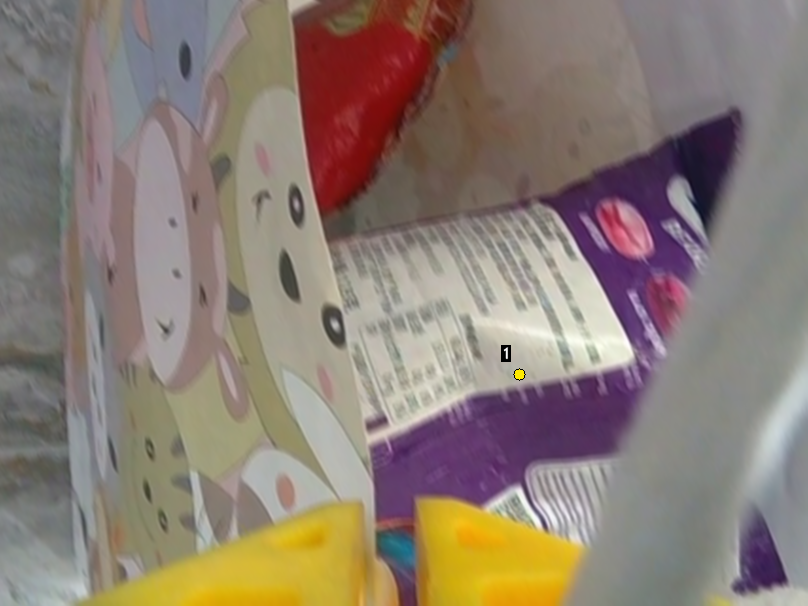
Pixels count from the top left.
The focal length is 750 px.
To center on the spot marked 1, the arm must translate right.
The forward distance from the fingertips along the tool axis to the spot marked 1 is 5 centimeters.
